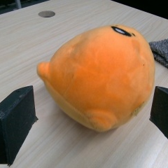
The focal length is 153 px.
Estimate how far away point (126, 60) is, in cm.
12.8
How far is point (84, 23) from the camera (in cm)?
41.6
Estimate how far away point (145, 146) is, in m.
0.192
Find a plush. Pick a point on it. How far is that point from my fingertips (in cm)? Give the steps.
Where the fingertips would meet: at (92, 94), depth ≈ 11.4 cm
Plush: at (103, 74), depth ≈ 12.8 cm
Ahead = object depth - fingertip depth = 12.8 - 11.4 = 1.4 cm
Right of the fingertips ≈ 1.0 cm
Down from the fingertips ≈ -1.6 cm
Distance = √(ahead² + right² + down²) = √(1.4² + 1.0² + (-1.6)²) = 2.3 cm
